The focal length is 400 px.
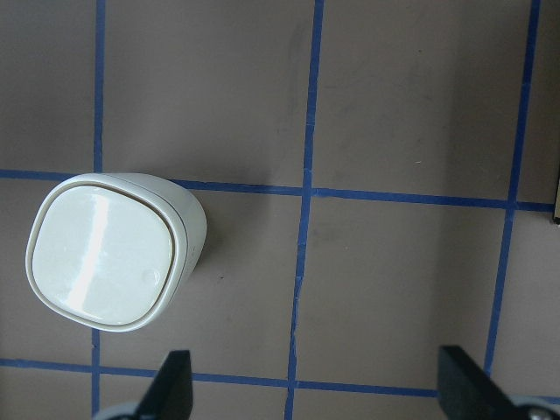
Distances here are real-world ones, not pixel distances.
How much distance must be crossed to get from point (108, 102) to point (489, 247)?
46.8cm

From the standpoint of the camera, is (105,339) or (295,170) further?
(105,339)

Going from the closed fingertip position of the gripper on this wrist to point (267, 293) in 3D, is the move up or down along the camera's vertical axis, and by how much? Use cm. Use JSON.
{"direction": "down", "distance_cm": 4.3}

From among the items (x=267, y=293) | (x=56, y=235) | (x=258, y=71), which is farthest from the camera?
(x=267, y=293)

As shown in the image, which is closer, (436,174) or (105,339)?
(436,174)

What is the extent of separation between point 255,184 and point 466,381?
1.197 ft

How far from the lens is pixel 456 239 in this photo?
0.471 meters

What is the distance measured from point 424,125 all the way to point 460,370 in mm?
372

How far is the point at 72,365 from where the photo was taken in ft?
1.648

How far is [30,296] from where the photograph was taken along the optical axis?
492mm

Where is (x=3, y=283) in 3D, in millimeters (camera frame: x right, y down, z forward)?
(-344, 92, 490)

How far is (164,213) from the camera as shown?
0.339m

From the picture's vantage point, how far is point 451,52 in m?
0.443

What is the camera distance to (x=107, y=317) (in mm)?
349

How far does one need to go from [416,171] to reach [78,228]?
35.0 cm

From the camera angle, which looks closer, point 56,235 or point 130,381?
point 56,235

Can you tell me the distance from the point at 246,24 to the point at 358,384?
1.452 feet

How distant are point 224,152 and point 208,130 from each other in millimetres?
30

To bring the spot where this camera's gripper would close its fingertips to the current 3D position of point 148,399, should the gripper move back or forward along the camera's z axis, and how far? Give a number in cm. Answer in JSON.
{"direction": "back", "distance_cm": 4.7}

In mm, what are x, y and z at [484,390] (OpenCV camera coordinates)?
(56, 52, 114)

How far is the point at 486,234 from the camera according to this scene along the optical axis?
0.470m

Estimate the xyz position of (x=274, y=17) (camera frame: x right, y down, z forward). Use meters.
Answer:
(-0.012, -0.208, 0.442)

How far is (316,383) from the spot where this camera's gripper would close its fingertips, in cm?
37.5

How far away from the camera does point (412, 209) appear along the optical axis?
1.534 ft

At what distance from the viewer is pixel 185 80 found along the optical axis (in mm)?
453

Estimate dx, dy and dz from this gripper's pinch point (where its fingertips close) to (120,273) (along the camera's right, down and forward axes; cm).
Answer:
(-15.1, -0.4, 18.4)

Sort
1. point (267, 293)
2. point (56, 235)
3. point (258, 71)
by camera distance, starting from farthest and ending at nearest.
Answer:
point (267, 293), point (258, 71), point (56, 235)
